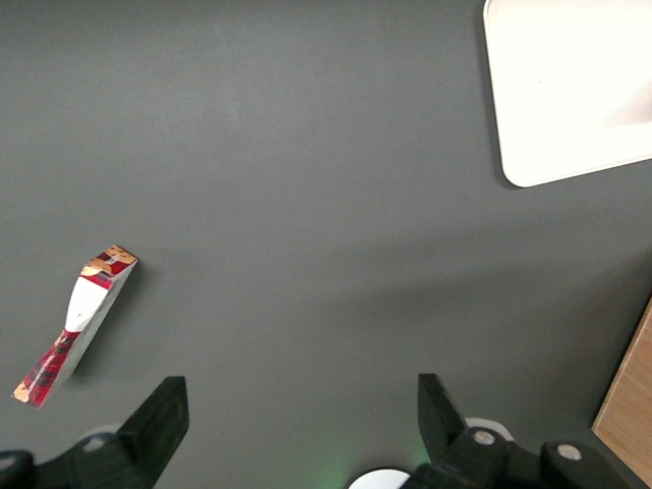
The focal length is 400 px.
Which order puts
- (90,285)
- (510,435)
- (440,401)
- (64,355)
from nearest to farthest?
(440,401), (90,285), (64,355), (510,435)

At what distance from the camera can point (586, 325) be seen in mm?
627

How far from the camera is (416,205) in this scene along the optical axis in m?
0.577

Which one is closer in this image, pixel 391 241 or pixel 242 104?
pixel 242 104

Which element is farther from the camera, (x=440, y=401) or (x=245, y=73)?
(x=245, y=73)

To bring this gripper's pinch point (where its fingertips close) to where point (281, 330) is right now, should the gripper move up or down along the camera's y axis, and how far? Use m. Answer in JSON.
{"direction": "down", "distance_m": 0.075}

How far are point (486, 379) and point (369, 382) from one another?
193mm

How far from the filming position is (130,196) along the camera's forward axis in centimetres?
56.8

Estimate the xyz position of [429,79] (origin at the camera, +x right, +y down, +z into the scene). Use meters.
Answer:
(0.137, -0.232, 0.536)

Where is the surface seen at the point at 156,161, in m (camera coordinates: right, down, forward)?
(-0.244, -0.125, 0.557)

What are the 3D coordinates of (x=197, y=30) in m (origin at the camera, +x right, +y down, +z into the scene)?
(-0.174, -0.290, 0.518)

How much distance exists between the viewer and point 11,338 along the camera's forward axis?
24.42 inches

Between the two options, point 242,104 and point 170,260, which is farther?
point 170,260

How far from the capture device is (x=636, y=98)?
21.43 inches

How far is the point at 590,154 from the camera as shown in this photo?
0.562 metres

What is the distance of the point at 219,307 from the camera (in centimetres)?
61.2

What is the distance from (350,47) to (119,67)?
1.022 ft

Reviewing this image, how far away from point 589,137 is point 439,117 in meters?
0.217

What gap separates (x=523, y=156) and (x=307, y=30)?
1.138ft

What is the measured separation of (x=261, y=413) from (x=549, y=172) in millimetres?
586

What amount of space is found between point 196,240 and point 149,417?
49.4 centimetres

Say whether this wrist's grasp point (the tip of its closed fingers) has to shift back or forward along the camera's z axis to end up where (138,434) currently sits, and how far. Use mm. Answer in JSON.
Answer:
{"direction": "back", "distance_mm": 51}

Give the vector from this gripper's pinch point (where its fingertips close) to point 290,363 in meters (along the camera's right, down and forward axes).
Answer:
(-0.049, 0.131, 0.474)

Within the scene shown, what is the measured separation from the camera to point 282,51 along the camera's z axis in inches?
20.70

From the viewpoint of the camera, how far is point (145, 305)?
61.0cm

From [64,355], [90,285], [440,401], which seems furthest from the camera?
[64,355]

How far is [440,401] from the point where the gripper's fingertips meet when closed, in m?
0.063
